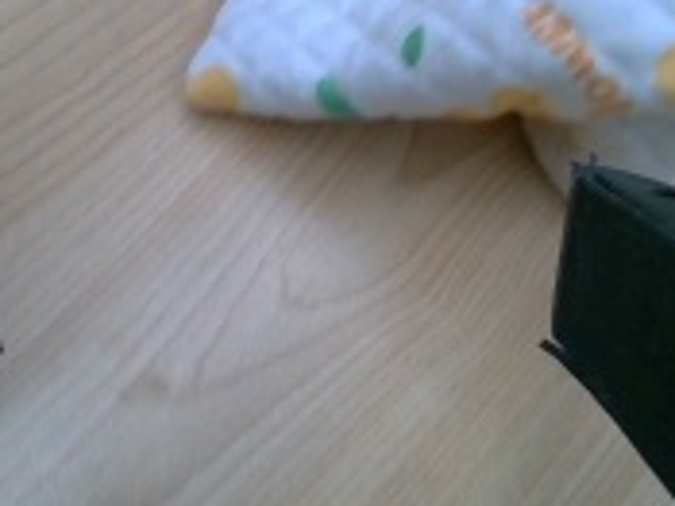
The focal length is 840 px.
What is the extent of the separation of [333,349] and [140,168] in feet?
0.199

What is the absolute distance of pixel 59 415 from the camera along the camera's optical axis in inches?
6.55

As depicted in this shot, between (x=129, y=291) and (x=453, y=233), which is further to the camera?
(x=453, y=233)

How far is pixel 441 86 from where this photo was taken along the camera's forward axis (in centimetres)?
16.9

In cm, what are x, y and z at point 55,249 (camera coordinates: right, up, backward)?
(-6.3, 0.1, -18.0)

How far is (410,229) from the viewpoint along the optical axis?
0.655 feet

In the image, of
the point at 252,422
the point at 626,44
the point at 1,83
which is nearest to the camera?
the point at 626,44

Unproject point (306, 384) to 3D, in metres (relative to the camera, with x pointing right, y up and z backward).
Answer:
(-0.007, -0.027, -0.180)

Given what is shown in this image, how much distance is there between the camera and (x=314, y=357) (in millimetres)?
182

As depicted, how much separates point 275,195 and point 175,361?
0.046 metres

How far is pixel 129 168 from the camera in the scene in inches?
7.56

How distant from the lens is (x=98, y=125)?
19.5cm

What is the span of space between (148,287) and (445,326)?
6.5cm

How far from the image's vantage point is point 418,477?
0.177 meters

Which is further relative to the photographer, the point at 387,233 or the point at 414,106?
the point at 387,233

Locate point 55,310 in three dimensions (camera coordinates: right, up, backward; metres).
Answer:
(-0.060, -0.013, -0.175)

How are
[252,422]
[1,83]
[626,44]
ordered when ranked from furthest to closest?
1. [1,83]
2. [252,422]
3. [626,44]

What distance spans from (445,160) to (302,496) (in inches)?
3.42

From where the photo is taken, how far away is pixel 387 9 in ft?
0.571

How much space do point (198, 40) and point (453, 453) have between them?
0.379 feet

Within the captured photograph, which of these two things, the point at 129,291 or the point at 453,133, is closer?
the point at 129,291

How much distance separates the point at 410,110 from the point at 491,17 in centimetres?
2.5

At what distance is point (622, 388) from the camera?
0.324ft
